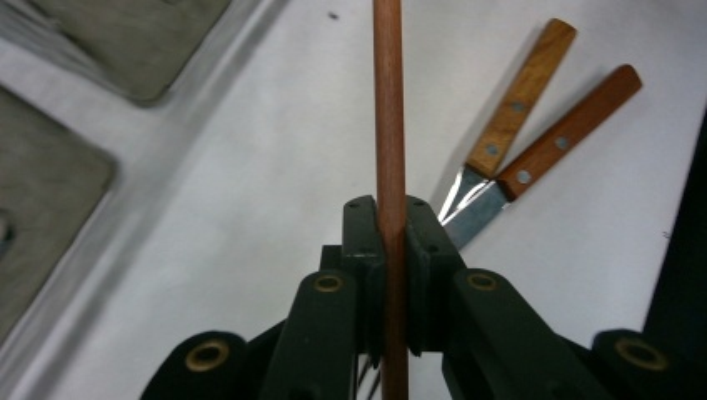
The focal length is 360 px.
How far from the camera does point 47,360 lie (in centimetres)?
13.8

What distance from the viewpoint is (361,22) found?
0.184 meters

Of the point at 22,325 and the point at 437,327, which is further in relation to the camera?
the point at 22,325

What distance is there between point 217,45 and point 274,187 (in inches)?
3.03

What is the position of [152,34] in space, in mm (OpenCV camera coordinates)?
(-79, -65, 140)

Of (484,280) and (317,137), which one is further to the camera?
(317,137)

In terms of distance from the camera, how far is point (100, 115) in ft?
0.531

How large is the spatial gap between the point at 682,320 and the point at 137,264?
0.257 m

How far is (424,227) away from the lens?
88 mm

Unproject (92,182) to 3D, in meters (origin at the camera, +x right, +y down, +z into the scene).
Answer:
(-0.104, -0.007, 0.143)

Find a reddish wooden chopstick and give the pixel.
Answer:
(387,107)

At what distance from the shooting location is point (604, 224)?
169 mm

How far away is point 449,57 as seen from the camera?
184mm

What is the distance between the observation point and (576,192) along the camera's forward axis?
0.563ft

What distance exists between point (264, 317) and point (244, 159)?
69 millimetres

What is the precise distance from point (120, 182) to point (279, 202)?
69 mm

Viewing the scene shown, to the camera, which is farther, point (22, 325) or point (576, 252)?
point (576, 252)

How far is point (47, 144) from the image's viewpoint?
0.116 metres
